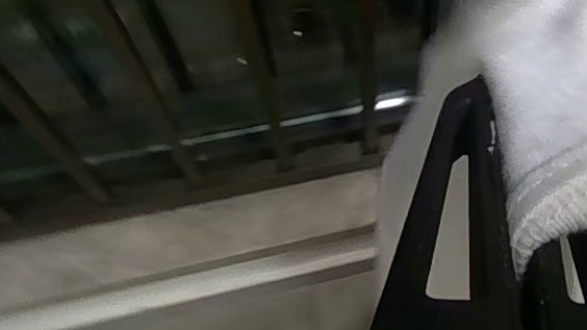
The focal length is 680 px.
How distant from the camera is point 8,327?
48.56 inches

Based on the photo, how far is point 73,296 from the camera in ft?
3.761

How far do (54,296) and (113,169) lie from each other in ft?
0.749

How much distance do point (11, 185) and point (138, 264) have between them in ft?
0.692

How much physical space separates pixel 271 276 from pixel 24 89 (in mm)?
566

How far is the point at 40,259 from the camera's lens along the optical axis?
1160 millimetres

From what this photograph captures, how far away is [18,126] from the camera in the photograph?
3.116 feet

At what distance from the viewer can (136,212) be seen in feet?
3.749

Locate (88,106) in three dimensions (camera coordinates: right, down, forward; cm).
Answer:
(-25.1, -7.6, 93.4)

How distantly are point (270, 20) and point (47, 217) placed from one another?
1.701 ft

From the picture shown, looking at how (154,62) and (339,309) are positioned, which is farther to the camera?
(339,309)

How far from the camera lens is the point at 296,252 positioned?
115.5 centimetres

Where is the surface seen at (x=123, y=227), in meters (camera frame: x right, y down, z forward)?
(-0.257, 0.095, 1.154)

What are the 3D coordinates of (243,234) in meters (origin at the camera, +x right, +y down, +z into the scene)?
(-0.073, 0.108, 1.121)

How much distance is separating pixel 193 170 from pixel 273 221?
0.149m

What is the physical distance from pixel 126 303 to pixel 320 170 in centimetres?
42.6

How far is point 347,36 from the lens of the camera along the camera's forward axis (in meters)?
0.864

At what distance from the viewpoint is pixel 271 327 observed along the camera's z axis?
4.132 feet

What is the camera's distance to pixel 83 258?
3.776 feet
